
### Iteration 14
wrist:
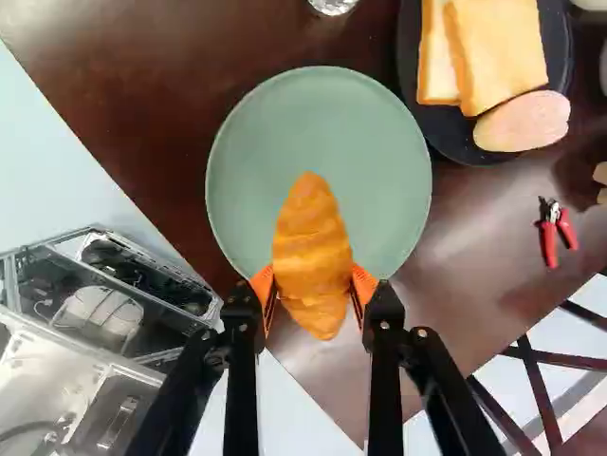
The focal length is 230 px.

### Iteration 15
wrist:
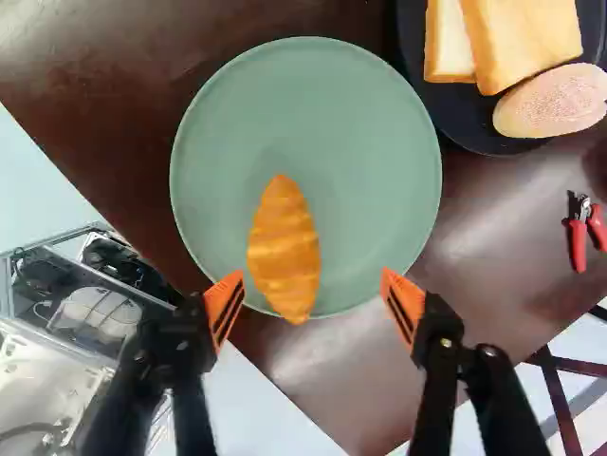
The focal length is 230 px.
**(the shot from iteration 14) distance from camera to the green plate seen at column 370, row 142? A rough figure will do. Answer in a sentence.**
Along the camera's viewing axis, the green plate seen at column 370, row 142 is 26 cm out.

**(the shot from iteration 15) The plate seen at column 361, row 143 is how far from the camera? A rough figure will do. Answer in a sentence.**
From where the picture was taken, the plate seen at column 361, row 143 is about 22 cm away.

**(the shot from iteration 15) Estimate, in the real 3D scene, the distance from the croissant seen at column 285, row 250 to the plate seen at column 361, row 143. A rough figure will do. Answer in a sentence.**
As the crow flies, the croissant seen at column 285, row 250 to the plate seen at column 361, row 143 is 13 cm.

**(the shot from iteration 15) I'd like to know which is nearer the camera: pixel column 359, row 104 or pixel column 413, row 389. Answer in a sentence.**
From the camera's viewpoint, the closer of pixel column 359, row 104 and pixel column 413, row 389 is pixel column 359, row 104.

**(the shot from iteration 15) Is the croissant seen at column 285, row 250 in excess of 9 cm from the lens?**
Yes

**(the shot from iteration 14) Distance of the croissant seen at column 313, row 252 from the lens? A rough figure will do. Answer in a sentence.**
The croissant seen at column 313, row 252 has a depth from the camera of 16 cm.

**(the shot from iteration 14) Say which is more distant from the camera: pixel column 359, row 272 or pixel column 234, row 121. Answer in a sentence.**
Of pixel column 359, row 272 and pixel column 234, row 121, the one sitting further away is pixel column 234, row 121.

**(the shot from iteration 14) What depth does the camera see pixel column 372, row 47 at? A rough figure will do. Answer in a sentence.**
Pixel column 372, row 47 has a depth from the camera of 25 cm.

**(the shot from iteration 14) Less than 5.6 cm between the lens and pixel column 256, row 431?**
No

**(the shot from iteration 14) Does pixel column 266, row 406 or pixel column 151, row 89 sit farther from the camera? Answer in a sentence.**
From the camera's viewpoint, the farther of pixel column 266, row 406 and pixel column 151, row 89 is pixel column 266, row 406.

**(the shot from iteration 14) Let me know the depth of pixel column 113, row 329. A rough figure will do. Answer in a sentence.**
From where the picture was taken, pixel column 113, row 329 is about 57 cm away.

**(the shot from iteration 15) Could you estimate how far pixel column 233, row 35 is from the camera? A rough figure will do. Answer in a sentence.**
As far as I can tell, pixel column 233, row 35 is 19 cm from the camera.

